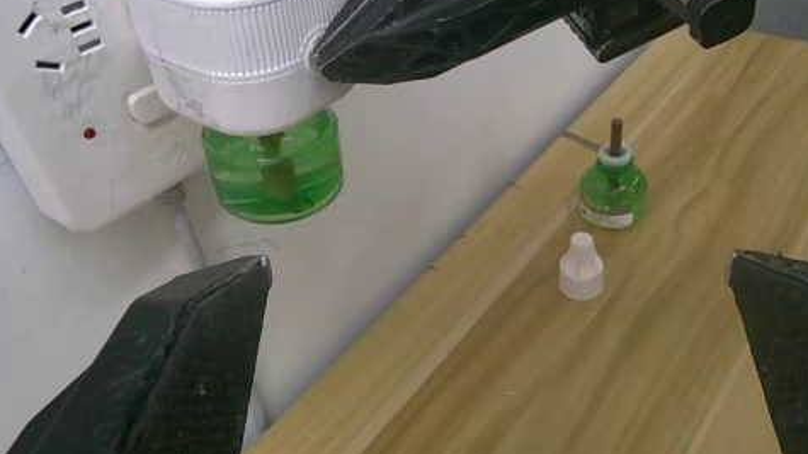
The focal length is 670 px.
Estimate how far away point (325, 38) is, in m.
0.169
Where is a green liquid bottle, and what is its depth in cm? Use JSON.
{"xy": [614, 184], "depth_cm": 42.7}
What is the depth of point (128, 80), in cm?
20.6
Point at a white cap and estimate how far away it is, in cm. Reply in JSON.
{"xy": [580, 266], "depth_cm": 39.6}
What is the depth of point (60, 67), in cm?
18.9
